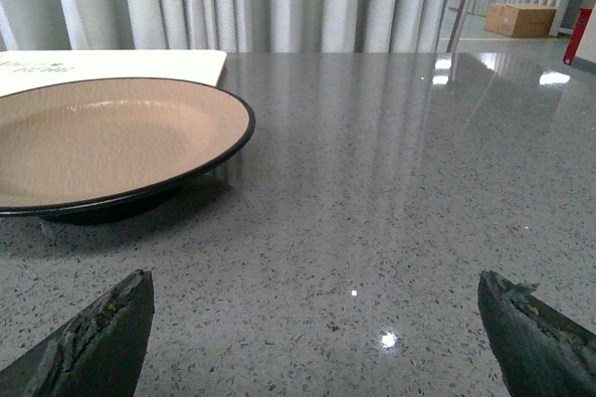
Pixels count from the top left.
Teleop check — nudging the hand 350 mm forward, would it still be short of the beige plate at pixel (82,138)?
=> no
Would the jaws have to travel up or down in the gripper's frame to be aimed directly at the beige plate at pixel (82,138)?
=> down
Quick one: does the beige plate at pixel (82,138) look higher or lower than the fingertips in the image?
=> higher
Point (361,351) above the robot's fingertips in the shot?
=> no
